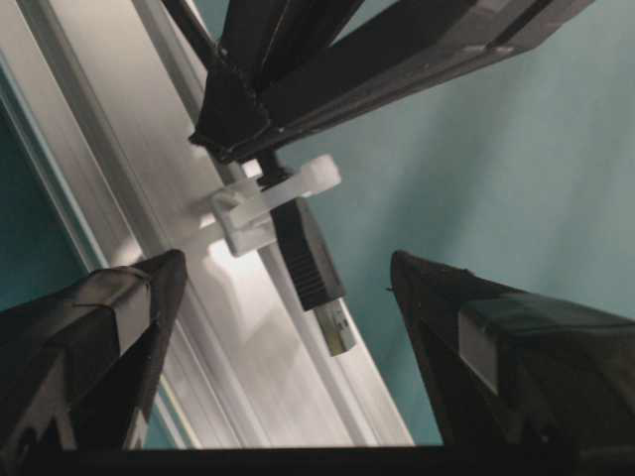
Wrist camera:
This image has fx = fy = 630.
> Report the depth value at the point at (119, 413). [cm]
12.3 cm, roughly.
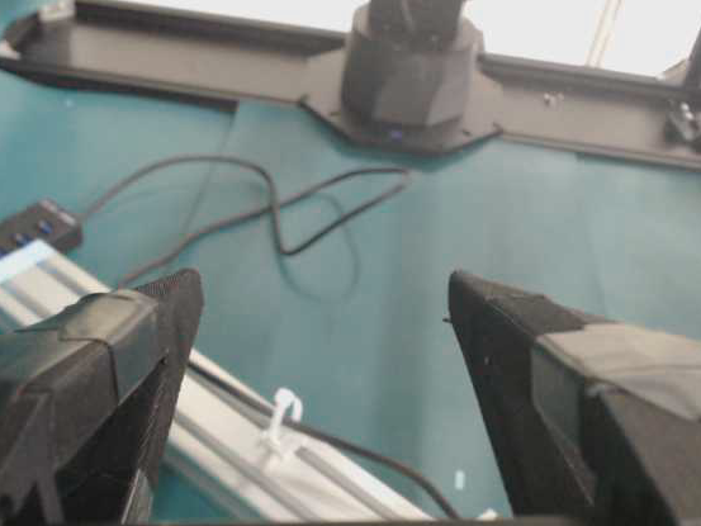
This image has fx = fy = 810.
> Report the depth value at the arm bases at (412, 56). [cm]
70.2 cm, roughly.
